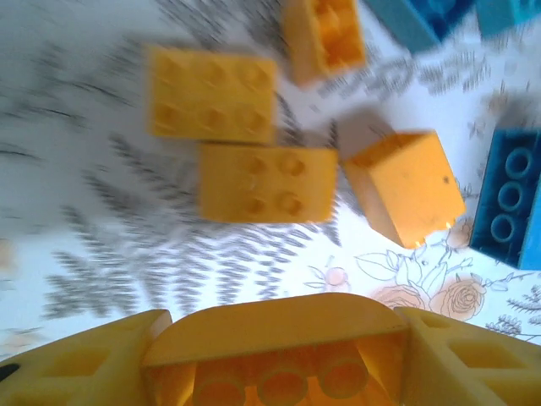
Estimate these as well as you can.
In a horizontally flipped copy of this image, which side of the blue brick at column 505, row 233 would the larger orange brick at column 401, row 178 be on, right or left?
Right

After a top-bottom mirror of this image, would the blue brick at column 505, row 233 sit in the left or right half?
Right

